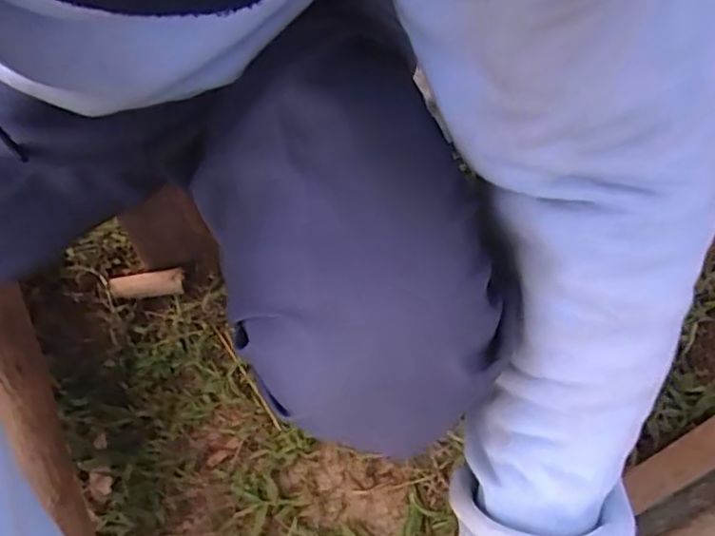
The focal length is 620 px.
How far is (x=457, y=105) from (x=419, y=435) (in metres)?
0.16

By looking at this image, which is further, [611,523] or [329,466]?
[329,466]

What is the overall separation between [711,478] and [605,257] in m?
0.23

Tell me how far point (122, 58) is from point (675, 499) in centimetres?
44.2

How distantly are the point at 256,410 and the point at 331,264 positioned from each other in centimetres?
41.3

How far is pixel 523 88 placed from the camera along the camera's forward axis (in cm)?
26.0

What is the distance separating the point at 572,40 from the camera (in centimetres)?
23.9

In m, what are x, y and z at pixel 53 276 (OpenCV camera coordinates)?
(-0.349, 0.009, 0.713)

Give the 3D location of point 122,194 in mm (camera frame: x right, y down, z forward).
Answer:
(-198, -62, 523)

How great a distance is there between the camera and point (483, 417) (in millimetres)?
339

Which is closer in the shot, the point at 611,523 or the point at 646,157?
the point at 646,157

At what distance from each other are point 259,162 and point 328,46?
8.6 centimetres

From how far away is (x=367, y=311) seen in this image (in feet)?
0.82

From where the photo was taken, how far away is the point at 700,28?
0.24 metres

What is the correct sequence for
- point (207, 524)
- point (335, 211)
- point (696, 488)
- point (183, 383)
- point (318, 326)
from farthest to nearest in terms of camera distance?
point (183, 383) → point (207, 524) → point (696, 488) → point (335, 211) → point (318, 326)

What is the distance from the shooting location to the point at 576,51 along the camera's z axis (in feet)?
0.79

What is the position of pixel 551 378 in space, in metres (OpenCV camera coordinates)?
(0.093, 0.053, 0.296)

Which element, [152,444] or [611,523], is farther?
[152,444]

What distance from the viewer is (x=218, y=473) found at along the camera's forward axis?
0.61m

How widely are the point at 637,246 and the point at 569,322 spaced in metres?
0.05

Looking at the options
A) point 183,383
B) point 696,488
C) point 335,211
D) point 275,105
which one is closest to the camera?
point 335,211

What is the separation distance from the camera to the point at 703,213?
0.889ft

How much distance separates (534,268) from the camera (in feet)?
0.98
